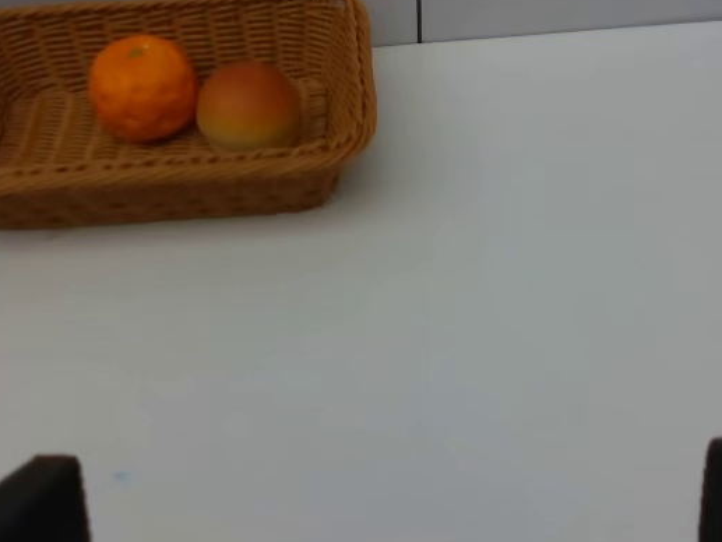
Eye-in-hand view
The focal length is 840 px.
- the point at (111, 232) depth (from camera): 55.7 cm
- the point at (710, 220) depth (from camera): 52.4 cm
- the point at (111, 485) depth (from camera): 42.7 cm
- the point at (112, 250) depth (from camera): 54.5 cm
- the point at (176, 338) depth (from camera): 49.1 cm
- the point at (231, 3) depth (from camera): 61.7 cm
